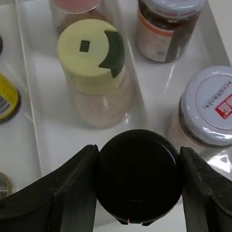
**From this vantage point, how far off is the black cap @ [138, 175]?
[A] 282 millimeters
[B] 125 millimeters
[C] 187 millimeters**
[B]

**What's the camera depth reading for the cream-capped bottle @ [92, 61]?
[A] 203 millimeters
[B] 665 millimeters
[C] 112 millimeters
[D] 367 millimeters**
[A]

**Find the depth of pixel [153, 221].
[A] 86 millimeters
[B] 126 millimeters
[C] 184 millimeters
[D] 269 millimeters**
[B]

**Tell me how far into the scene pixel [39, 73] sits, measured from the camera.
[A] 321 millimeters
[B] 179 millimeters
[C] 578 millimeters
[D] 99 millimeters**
[A]

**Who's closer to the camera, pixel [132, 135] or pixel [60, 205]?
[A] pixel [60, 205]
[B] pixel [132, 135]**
[A]

